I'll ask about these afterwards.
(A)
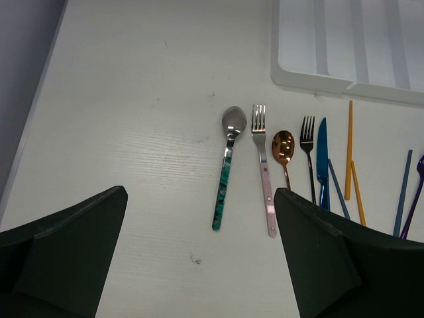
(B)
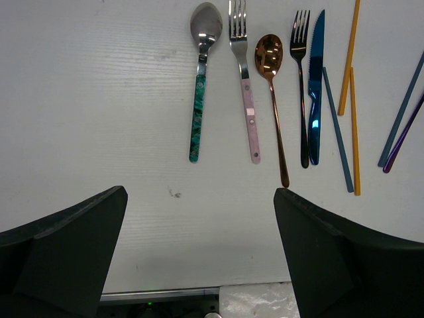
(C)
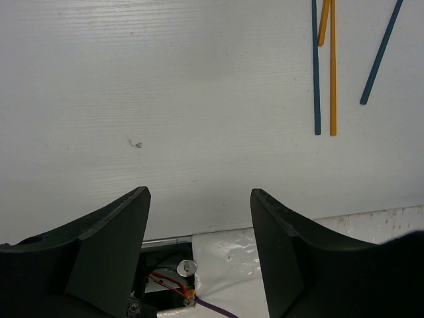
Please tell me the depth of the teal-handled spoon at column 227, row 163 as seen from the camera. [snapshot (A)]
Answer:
16.1 inches
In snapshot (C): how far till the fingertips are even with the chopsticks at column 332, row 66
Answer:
9.0 inches
